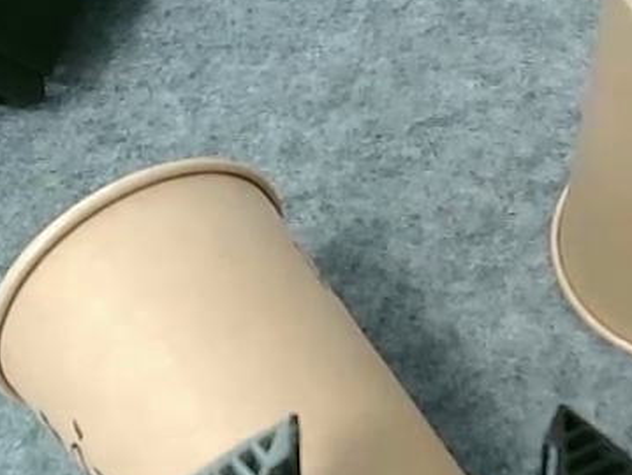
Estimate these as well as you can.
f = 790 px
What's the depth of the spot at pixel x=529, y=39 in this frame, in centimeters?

26.7 cm.

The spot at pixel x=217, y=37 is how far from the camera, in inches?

12.0 in.

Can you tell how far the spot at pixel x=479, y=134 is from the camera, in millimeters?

252 mm.

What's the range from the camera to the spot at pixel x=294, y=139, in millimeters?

270 mm.

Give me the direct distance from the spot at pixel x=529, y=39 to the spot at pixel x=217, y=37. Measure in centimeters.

11.4 cm.

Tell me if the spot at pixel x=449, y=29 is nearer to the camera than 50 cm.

Yes.

